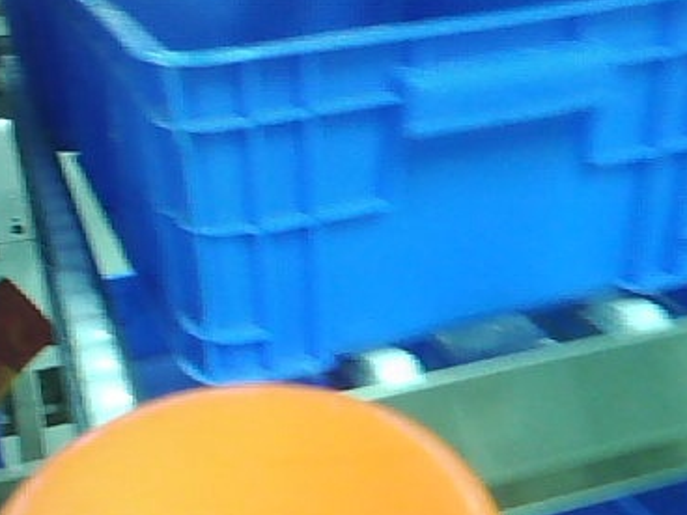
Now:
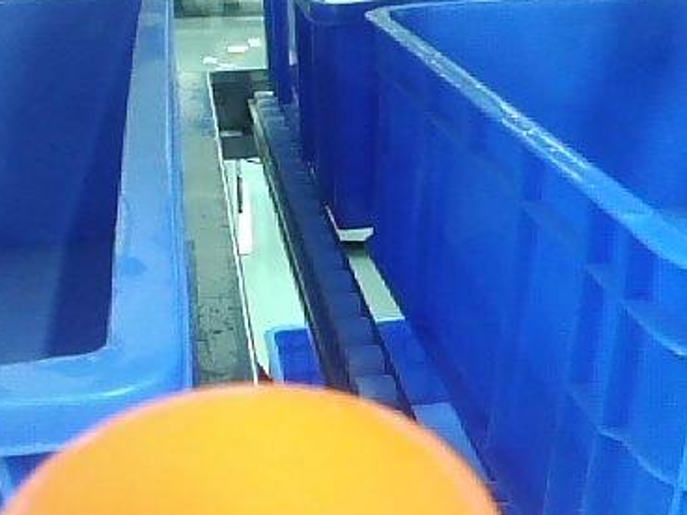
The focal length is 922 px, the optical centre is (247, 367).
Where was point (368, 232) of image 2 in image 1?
[77, 154]
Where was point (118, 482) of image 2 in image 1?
moved
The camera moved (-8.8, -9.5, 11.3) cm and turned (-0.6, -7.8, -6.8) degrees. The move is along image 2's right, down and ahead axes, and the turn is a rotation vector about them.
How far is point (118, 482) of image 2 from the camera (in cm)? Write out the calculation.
Match in image 1: it moved, so can't triangulate
Depth by eye ≈ 8.6 cm
